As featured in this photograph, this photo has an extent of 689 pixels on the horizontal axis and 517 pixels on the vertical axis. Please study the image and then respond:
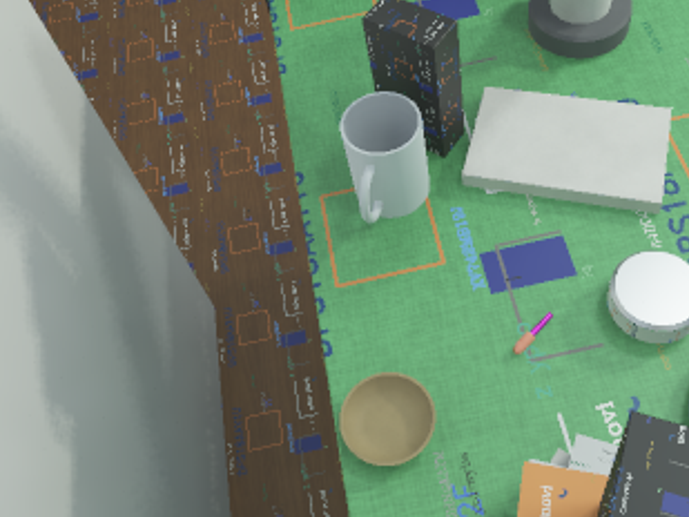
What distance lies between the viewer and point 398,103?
0.85 metres

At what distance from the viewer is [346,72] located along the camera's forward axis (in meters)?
1.02

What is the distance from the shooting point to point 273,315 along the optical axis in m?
1.89

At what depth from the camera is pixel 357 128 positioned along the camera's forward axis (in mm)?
873

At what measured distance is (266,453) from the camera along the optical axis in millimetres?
1733

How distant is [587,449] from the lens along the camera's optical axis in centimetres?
69.2

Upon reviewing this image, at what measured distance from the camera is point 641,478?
1.506 ft

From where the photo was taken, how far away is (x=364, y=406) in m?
0.79

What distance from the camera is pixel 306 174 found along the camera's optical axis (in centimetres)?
94.6

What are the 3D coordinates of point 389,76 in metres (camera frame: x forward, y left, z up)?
(0.867, -0.046, 0.189)
